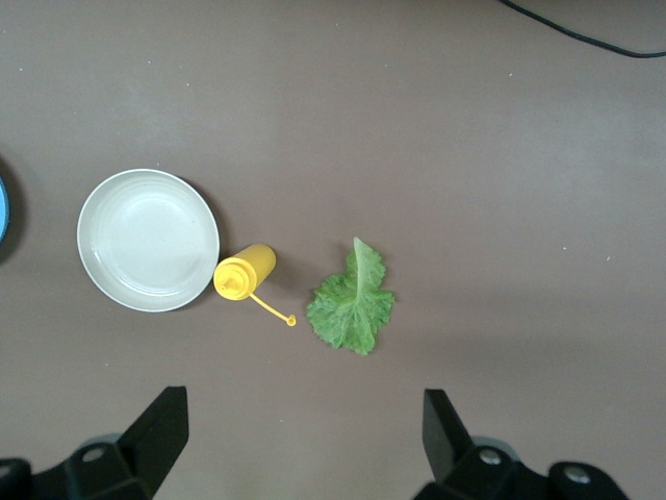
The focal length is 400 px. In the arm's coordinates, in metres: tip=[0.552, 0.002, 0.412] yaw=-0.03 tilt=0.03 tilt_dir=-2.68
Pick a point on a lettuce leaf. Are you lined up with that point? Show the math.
Lettuce leaf: at (351, 302)
Where the gripper would land: (332, 256)
Offset right in the image ≈ 0.025 m
Offset up in the image ≈ -0.062 m
Image right, in the arm's axes = (cos(yaw), sin(yaw)) = (cos(-0.03), sin(-0.03)) = (1.000, -0.030)
Image up, in the arm's axes = (-sin(yaw), cos(yaw)) = (0.030, 1.000)
Move = offset right × image right + offset up × image up = 0.025 × (1.000, -0.030) + (-0.062) × (0.030, 1.000) = (0.023, -0.063) m
Target = tip + move = (0.552, 0.002) + (0.023, -0.063) = (0.575, -0.061) m
Distance to move = √(0.023² + (-0.063)²) = 0.067 m
Lined up (within 0.02 m)? 0.067 ≥ 0.02, so no
